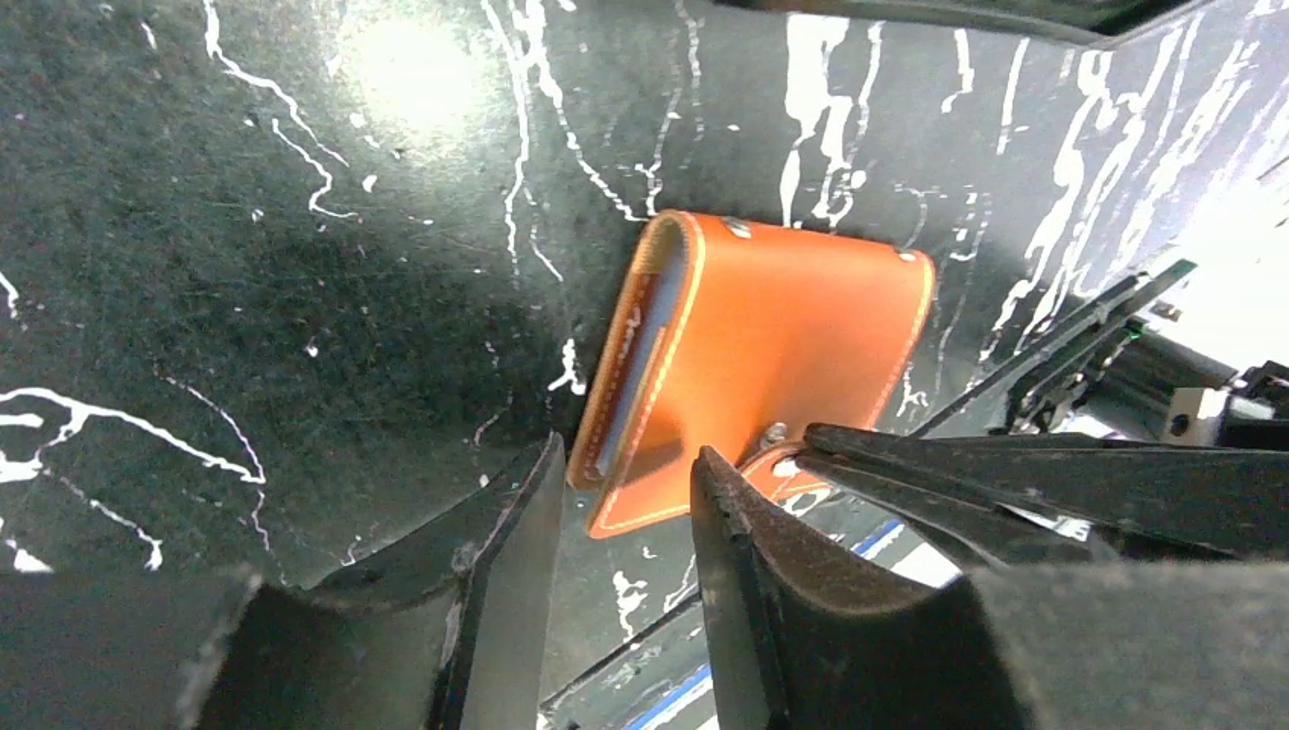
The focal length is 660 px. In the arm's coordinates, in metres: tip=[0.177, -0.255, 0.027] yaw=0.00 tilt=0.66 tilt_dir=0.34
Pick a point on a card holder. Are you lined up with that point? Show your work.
Card holder: at (775, 350)
Where the gripper would land if lowered straight down: (622, 449)
Gap right in the image ≈ 0.040 m
Gap up in the image ≈ 0.015 m
Image right, in the arm's axes = (cos(yaw), sin(yaw)) = (cos(0.00), sin(0.00)) = (1.000, 0.000)
Image up, in the arm's axes = (-sin(yaw), cos(yaw)) = (0.000, 1.000)
Move = gap right × image right + gap up × image up = 0.040 × (1.000, 0.000) + 0.015 × (0.000, 1.000) = (0.040, 0.015) m
Goal = tip + move = (0.177, -0.255) + (0.040, 0.015) = (0.217, -0.240) m
Length of the move = √(0.040² + 0.015²) = 0.043 m
Lined up (within 0.02 m)? 0.043 ≥ 0.02, so no
